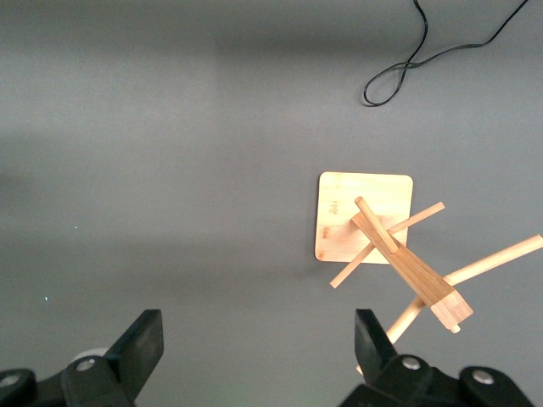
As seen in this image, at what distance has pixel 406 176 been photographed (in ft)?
1.84

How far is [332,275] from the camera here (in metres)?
0.60

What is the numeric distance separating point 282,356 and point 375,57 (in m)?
0.57

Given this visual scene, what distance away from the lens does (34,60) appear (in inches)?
21.99

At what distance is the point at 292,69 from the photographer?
1.788 ft

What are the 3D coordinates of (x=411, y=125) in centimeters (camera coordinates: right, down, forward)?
(23.2, -13.5, 55.3)

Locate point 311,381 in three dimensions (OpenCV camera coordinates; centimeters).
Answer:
(7.4, 34.7, 64.2)

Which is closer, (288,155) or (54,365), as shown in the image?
(288,155)

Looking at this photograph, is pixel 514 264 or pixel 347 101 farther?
pixel 514 264

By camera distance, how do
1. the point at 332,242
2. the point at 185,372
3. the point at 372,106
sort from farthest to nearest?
the point at 185,372 → the point at 332,242 → the point at 372,106

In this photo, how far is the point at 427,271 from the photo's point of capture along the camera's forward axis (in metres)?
0.29

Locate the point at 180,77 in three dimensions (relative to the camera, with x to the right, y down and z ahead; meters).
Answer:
(-0.159, -0.216, 0.554)

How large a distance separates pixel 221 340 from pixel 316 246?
26.2cm

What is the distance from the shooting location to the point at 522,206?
1.866 ft

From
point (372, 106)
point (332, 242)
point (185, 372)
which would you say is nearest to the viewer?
point (372, 106)

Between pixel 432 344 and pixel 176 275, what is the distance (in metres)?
0.50

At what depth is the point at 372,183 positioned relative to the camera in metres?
0.56

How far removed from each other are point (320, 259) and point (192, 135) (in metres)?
0.32

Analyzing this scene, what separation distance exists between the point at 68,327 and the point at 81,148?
1.162 feet

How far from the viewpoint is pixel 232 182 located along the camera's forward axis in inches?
22.88

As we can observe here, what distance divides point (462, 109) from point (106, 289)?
0.72 metres

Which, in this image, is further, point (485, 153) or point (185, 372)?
point (185, 372)

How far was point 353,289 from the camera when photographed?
23.88 inches
